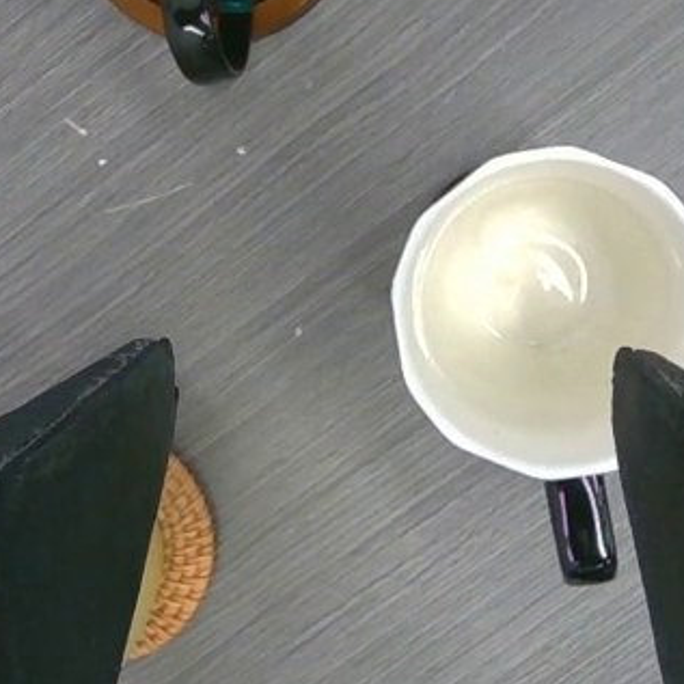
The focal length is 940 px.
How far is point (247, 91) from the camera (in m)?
0.361
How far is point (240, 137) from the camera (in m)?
0.362
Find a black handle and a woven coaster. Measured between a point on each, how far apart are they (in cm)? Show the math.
Black handle: at (575, 495), depth ~ 24.7 cm
Woven coaster: at (186, 523), depth ~ 35.8 cm
Offset in the image plane ~ 13.5 cm
Depth offset = 35.8 - 24.7 = 11.1 cm
Straight-line distance = sqrt(offset in the image plane**2 + depth offset**2) = sqrt(13.5**2 + 11.1**2) = 17.5 cm
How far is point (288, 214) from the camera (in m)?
0.361
